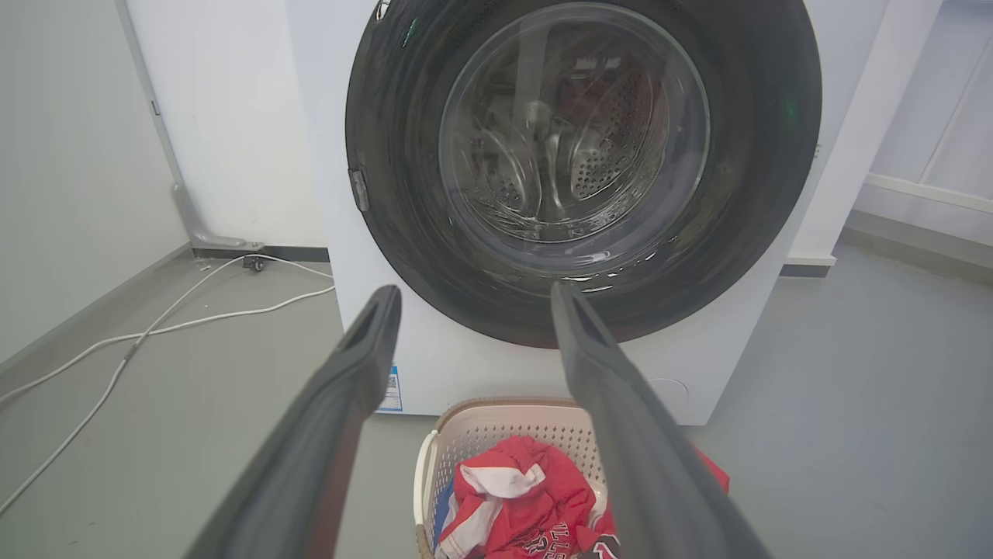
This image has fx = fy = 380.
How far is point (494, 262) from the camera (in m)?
0.499
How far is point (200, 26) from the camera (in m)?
0.872
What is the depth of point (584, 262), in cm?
51.8
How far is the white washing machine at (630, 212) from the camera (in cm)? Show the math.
True span ≈ 59.5 cm
Edge pixels: (323, 212), (804, 212)
Span in the image = 804 - 323 = 481 px
Distance from the camera = focal length × true span / span in the image = 380 × 59.5 / 481 = 47.0 cm
